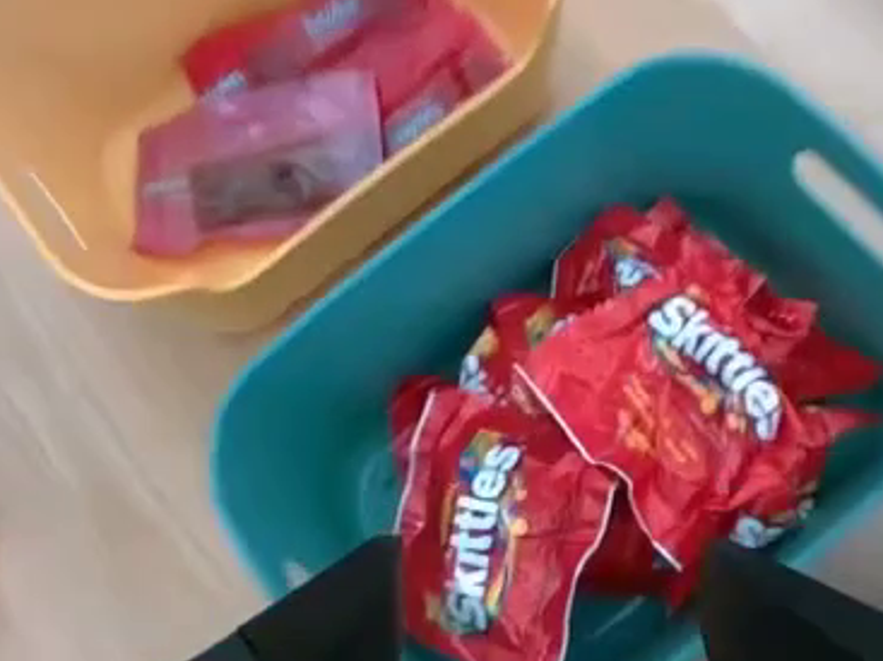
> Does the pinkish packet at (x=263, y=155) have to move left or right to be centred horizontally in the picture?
right
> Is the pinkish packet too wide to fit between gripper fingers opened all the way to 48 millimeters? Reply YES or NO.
YES
